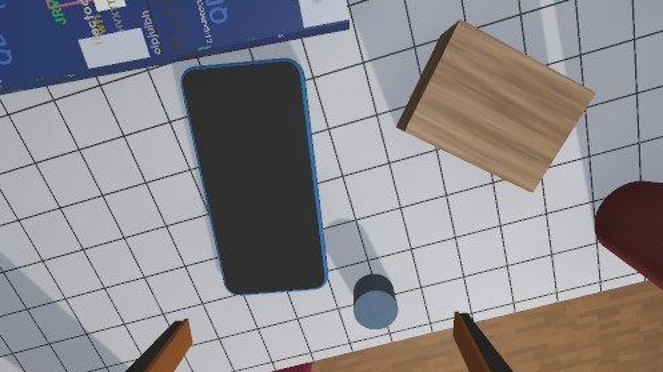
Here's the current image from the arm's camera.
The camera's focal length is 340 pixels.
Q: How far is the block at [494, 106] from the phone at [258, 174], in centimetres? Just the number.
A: 14.6
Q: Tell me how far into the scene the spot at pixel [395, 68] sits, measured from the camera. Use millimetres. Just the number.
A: 212
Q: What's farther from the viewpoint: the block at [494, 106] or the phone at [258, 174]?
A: phone
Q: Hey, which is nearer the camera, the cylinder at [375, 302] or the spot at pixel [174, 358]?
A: spot at pixel [174, 358]
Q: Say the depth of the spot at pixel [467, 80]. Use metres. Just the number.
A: 0.174
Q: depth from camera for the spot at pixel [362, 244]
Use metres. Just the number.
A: 0.239
